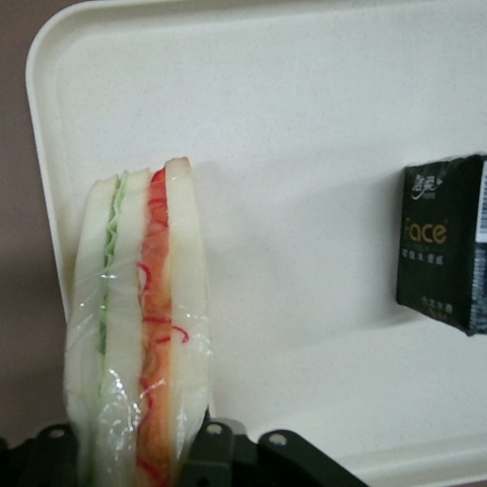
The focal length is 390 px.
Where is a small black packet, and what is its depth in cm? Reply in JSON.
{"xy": [462, 245], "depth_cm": 16.3}
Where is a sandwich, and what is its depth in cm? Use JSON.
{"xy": [138, 336], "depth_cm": 11.8}
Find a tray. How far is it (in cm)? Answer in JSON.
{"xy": [329, 153], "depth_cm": 20.7}
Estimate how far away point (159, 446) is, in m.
0.104
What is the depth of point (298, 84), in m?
0.203
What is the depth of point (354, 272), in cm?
21.3
